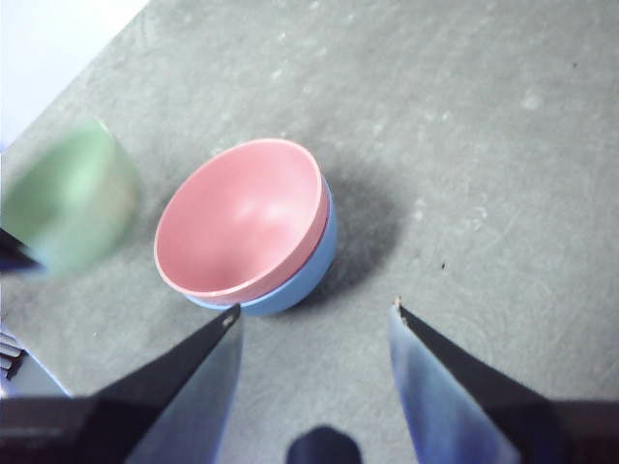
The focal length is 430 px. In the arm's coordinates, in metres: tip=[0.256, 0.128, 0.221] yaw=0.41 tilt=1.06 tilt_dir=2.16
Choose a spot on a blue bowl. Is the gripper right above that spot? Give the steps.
Blue bowl: at (300, 285)
Spot straight below the gripper: (410, 453)
Offset right in the image ≈ -0.055 m
Offset up in the image ≈ 0.096 m
Image right, in the arm's axes = (cos(yaw), sin(yaw)) = (cos(0.41), sin(0.41)) = (0.917, 0.399)
Image up, in the arm's axes = (-sin(yaw), cos(yaw)) = (-0.399, 0.917)
Move = offset right × image right + offset up × image up = -0.055 × (0.917, 0.399) + 0.096 × (-0.399, 0.917) = (-0.089, 0.066) m
New position = tip + move = (0.256, 0.128) + (-0.089, 0.066) = (0.167, 0.194) m
Length of the move = √((-0.089)² + 0.066²) = 0.111 m
Lined up (within 0.02 m)? 0.111 ≥ 0.02, so no
